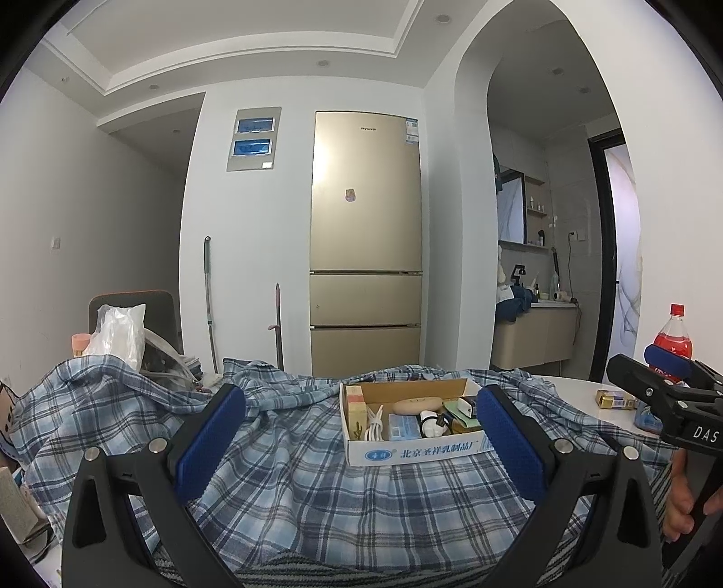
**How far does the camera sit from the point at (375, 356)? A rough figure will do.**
Approx. 129 cm.

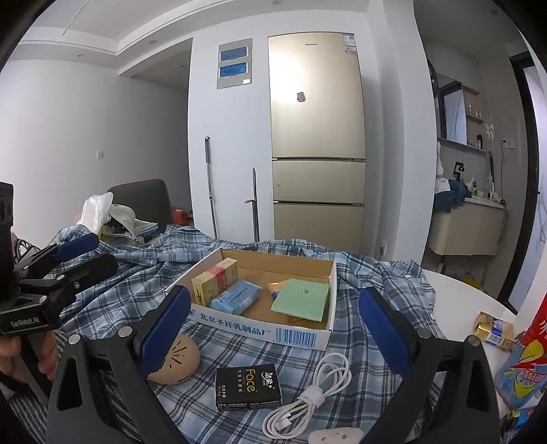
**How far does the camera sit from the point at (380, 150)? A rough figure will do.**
Approx. 142 cm.

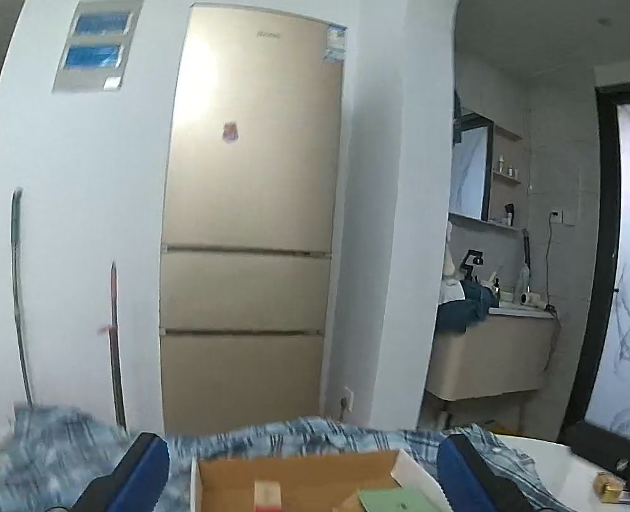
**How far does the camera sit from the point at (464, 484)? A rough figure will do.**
Approx. 8 cm.

